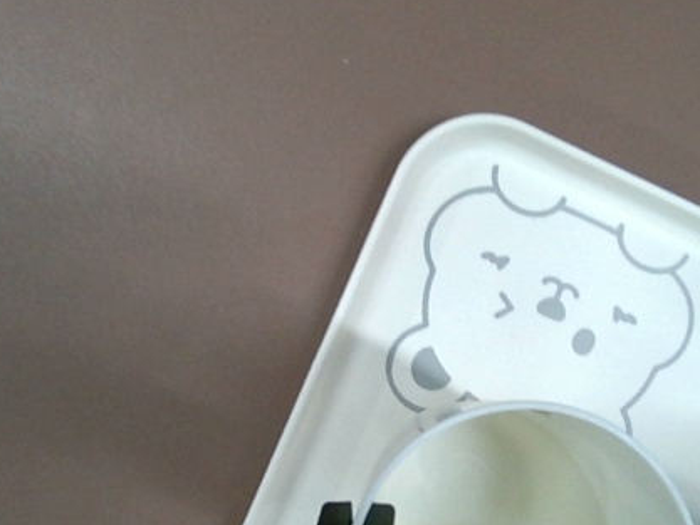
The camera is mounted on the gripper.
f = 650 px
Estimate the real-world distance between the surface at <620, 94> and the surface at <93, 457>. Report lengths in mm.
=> Approx. 225 millimetres.
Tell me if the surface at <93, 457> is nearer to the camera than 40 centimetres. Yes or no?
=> Yes.
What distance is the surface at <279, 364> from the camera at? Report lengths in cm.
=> Approx. 22.6 centimetres.
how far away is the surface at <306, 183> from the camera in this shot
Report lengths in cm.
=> Approx. 23.0 centimetres.
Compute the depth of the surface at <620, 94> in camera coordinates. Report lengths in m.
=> Approx. 0.234 metres.
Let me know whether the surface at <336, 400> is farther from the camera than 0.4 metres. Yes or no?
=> No.
